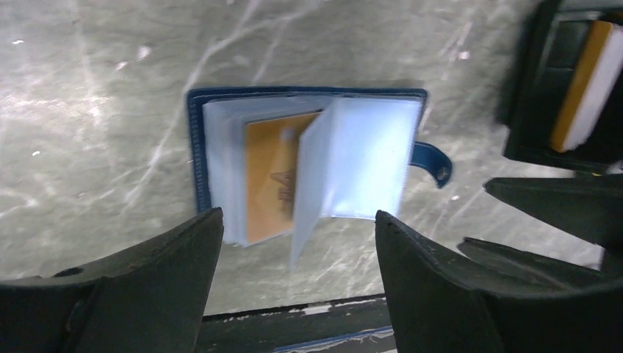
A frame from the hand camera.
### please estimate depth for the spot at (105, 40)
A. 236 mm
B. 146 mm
B. 146 mm

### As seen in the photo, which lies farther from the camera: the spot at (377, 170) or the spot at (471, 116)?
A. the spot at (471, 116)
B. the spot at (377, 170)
A. the spot at (471, 116)

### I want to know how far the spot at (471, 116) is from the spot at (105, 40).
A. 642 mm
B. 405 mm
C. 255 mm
C. 255 mm

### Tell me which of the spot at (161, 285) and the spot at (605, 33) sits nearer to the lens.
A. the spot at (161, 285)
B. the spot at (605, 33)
A. the spot at (161, 285)

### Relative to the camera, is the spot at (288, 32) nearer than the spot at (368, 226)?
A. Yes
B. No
A. Yes

